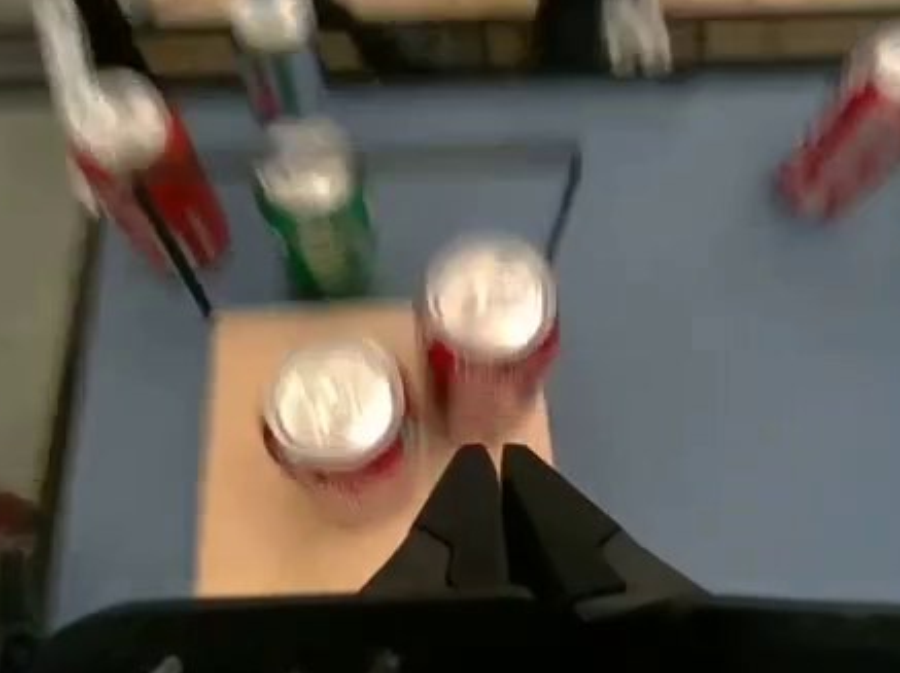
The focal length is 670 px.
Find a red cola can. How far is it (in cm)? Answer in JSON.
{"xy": [132, 149], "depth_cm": 36.2}
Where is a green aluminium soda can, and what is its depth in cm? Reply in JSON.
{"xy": [307, 175], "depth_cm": 35.6}
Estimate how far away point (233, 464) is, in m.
0.369
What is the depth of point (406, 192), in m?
0.502
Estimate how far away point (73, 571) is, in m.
0.384
